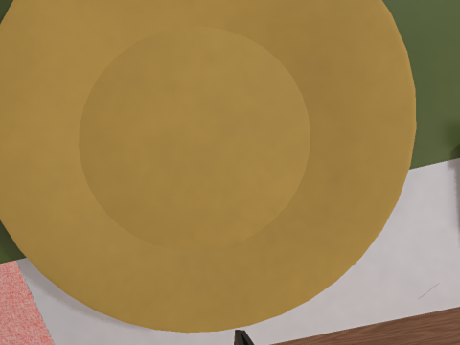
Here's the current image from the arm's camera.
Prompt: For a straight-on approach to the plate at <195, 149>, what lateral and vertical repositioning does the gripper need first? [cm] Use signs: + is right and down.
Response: [3.7, -1.8]

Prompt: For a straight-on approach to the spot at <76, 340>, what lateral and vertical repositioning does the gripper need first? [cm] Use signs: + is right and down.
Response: [-5.8, 14.5]

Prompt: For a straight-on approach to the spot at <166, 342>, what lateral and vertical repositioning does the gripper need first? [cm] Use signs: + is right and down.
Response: [1.6, 14.7]

